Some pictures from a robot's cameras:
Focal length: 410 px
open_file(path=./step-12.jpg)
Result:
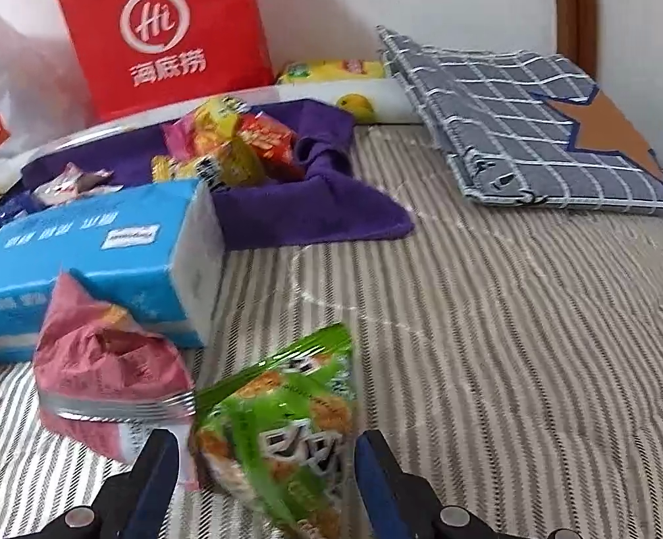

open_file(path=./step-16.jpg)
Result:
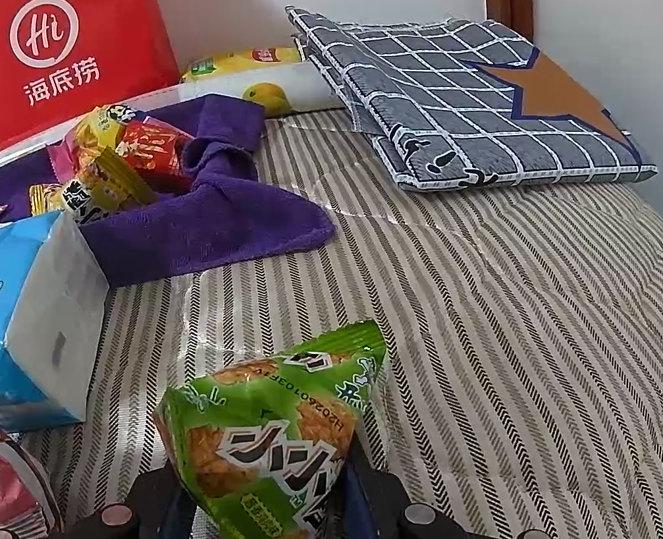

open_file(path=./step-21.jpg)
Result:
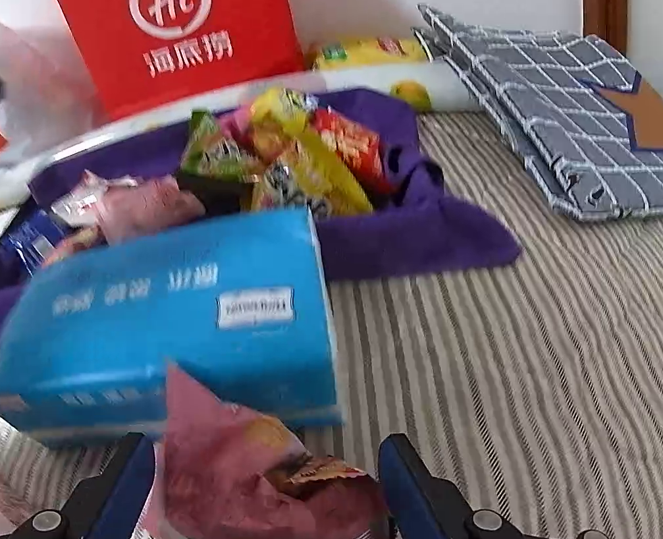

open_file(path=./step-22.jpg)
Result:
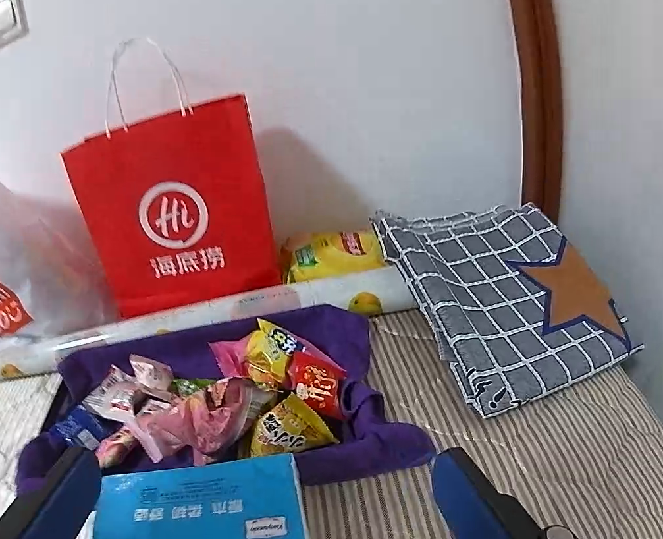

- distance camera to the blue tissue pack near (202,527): 21.2 cm
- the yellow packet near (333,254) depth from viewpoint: 56.0 cm
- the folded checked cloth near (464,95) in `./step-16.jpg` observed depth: 30.7 cm
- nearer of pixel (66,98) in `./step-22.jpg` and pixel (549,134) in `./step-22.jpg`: Pixel (66,98) in `./step-22.jpg`
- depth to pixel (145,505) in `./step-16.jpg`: 7.0 cm
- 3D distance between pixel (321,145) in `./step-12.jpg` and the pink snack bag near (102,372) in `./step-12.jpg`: 21.3 cm
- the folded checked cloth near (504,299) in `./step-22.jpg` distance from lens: 45.4 cm
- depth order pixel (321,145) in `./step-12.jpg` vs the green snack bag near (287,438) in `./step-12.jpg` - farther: Pixel (321,145) in `./step-12.jpg`
